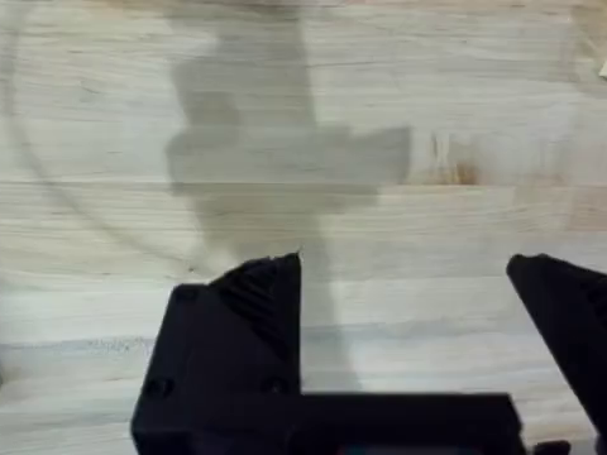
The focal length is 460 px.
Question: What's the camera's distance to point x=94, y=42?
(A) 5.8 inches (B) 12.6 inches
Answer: B

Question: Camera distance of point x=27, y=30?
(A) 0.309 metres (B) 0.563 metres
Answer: A

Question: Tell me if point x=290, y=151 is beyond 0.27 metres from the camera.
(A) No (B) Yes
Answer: B

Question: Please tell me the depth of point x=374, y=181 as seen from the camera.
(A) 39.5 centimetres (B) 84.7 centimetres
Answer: A

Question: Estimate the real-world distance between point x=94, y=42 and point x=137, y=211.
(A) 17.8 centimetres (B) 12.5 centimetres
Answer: B

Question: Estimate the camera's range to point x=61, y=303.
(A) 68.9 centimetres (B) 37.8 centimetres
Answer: B

